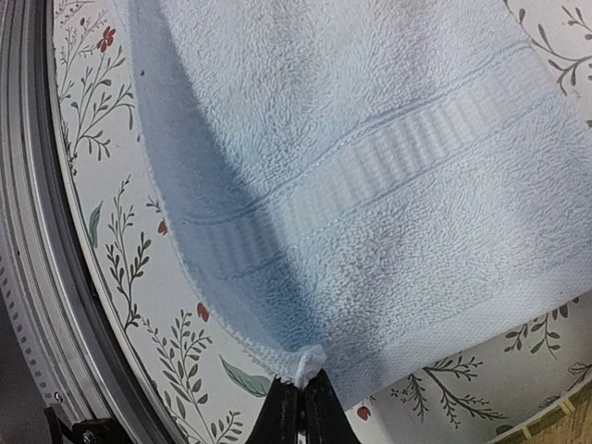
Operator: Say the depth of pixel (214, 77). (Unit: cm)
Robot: 12.9
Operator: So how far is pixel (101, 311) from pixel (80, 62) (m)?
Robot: 0.172
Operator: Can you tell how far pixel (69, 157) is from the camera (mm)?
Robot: 164
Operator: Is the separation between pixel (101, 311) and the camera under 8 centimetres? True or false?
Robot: False.
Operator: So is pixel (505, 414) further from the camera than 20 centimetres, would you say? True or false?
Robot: False.
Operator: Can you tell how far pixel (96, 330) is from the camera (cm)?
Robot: 17.4
